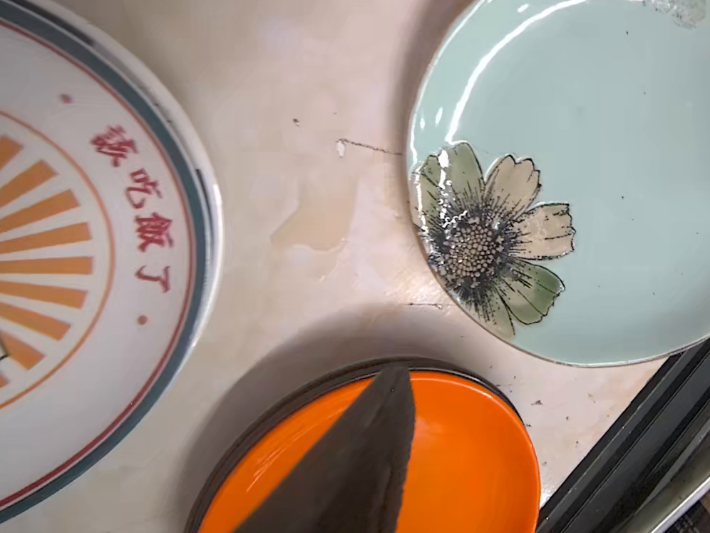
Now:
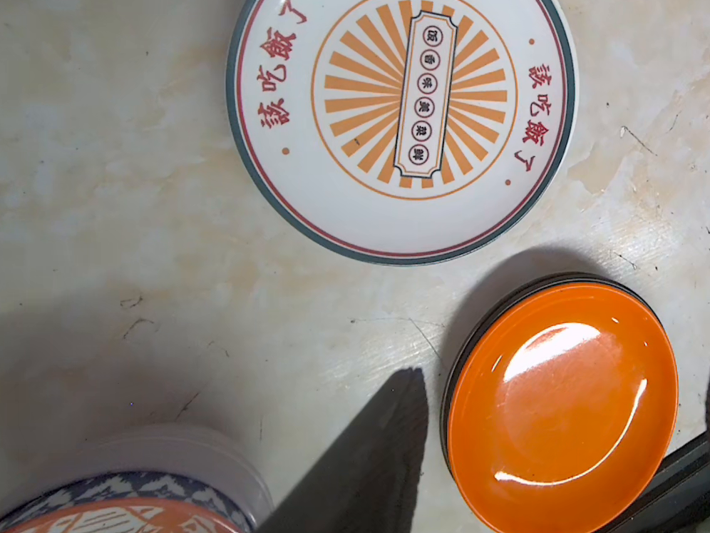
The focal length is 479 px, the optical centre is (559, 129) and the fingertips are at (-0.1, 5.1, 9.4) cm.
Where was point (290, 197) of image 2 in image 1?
out of view
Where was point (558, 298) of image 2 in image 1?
[332, 410]
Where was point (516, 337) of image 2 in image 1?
[277, 474]
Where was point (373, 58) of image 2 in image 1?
out of view
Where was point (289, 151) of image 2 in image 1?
out of view
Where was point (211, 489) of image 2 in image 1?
out of view
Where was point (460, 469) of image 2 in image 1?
out of view
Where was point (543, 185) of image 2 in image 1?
[196, 301]
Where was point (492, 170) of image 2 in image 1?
[108, 313]
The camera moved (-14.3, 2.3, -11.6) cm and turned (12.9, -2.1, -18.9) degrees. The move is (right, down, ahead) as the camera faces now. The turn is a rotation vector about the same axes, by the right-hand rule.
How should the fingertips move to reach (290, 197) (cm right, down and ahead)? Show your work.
Match in image 1: out of view, so can't triangulate
Estimated depth ≈ 24.4 cm
Right of the camera ≈ -13.8 cm
Down from the camera ≈ 3.3 cm
From the fingertips = (right, down, depth) − fingertips = (-13.8, 3.3, 24.4) − (-0.1, 5.1, 9.4) = (-13.7, -1.8, 15.0) cm
If I closed now, would that point be between the fingertips? no
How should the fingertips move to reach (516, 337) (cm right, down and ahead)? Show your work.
Match in image 1: (277, 474)
Lens distortion: small
Without the rotation = (277, 474) rotated by (-12.9, 2.1, 18.9) degrees = (120, 519)
Disparity in x = 120 − 516 = -396 px
Pixels from centre = 120 − 559 = -439 px
Depth = (focal length × move right − pixels from centre × move ahead) ÷ disparity = (479 × (-14.3) − (-439) × (-11.6)) ÷ (-396) = (-6849.7 − 5092.4) ÷ (-396) = -11942.1 ÷ (-396) = 30.2 cm
Right of the camera ≈ -2.7 cm
Down from the camera ≈ 12.3 cm
From the fingertips = (right, down, depth) − fingertips = (-2.7, 12.3, 30.2) − (-0.1, 5.1, 9.4) = (-2.6, 7.2, 20.8) cm
If I closed now, would that point be between the fingertips? no
